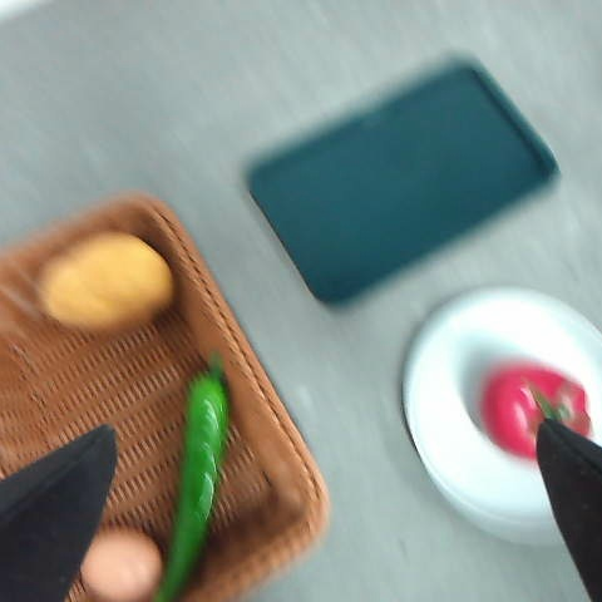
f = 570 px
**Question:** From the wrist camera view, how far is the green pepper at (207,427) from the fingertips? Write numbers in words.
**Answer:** Three hundred nineteen millimetres.

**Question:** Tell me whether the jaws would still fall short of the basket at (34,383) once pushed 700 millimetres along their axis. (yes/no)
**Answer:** No.

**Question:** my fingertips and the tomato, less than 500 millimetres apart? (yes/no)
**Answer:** Yes.

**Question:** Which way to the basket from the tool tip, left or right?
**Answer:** Left.

